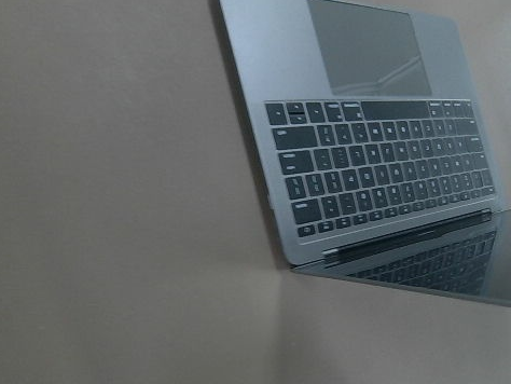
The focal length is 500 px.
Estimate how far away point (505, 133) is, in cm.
58.1
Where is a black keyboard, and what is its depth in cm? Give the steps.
Position in the image: (364, 162)
Endpoints: (370, 102), (396, 219)
Size in pixels = √((396 − 370)² + (219 − 102)²) = 120 px
Real size ≈ 10.3 cm
Distance = focal length × real size ÷ size in pixels = 500 × 10.3 ÷ 120 = 42.9 cm
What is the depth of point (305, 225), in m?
0.36
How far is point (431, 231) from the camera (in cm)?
45.1
